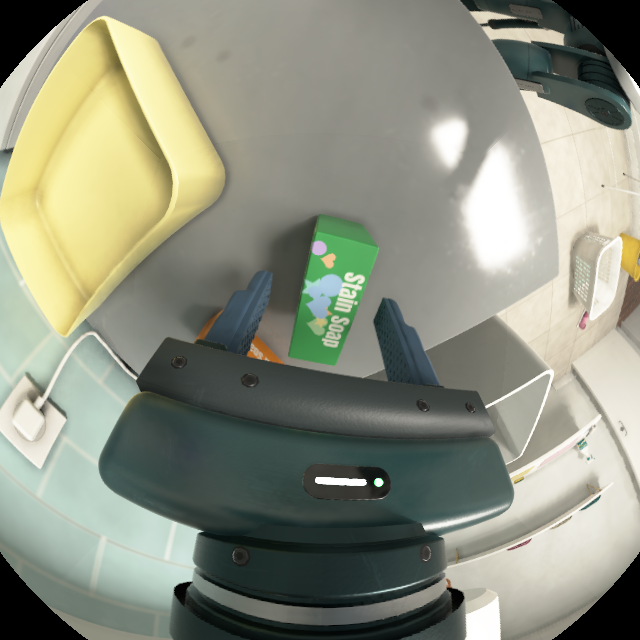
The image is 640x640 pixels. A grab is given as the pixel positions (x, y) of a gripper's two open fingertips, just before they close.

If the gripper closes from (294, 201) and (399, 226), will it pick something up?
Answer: No

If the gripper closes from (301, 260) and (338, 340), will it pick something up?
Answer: No

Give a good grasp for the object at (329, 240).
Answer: [[286, 278], [365, 296]]

